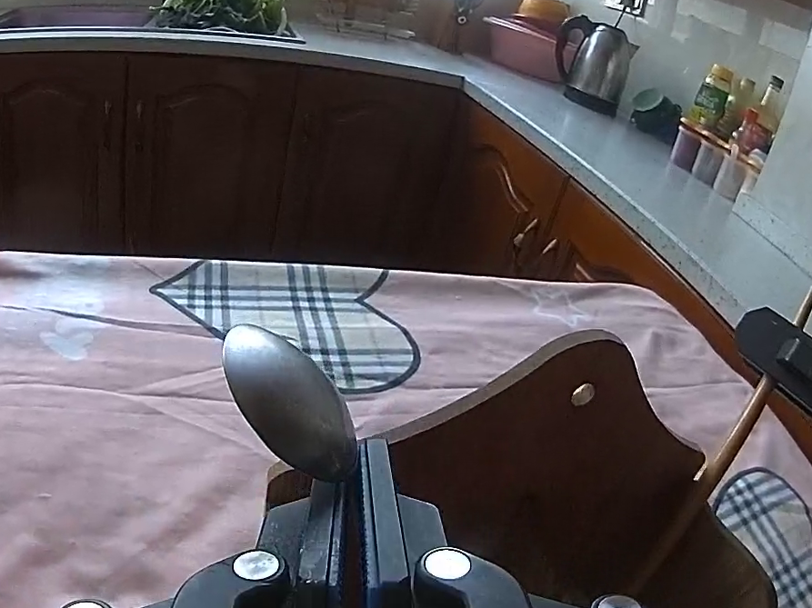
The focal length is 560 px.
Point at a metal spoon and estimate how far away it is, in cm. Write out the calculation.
Position in the image: (283, 392)
Edge pixels: (256, 430), (324, 374)
Span in the image = sqrt((324 - 256)**2 + (430 - 374)**2) = 88 px
Actual span ~ 1.7 cm
Distance = focal length * actual span / span in the image = 560 * 1.7 / 88 = 10.8 cm
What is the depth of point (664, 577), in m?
0.15
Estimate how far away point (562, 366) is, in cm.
12.2
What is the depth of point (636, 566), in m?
0.15
